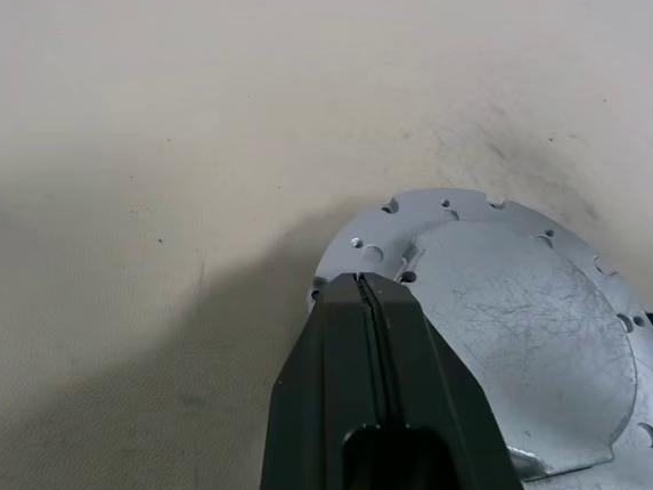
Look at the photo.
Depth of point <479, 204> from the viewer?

130 mm.

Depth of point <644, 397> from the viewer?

100 mm.

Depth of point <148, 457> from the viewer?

94 mm.

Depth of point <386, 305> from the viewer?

73 mm.

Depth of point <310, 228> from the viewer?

141 mm.

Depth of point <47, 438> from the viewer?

92 mm.

